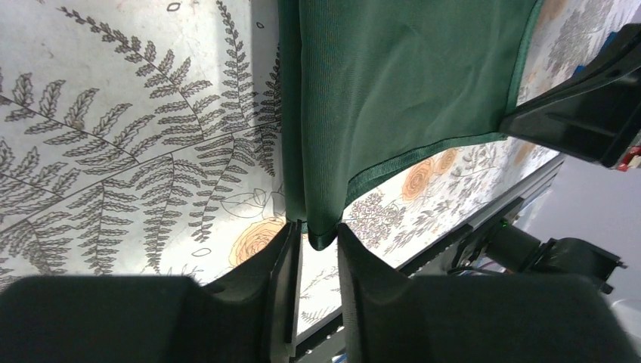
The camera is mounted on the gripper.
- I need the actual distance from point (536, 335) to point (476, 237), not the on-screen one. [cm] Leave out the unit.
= 46.9
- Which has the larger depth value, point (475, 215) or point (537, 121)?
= point (475, 215)
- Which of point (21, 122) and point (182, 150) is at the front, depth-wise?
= point (21, 122)
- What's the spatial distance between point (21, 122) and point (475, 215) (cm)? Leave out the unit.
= 45.1
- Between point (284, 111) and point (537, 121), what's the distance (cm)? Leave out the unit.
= 21.9
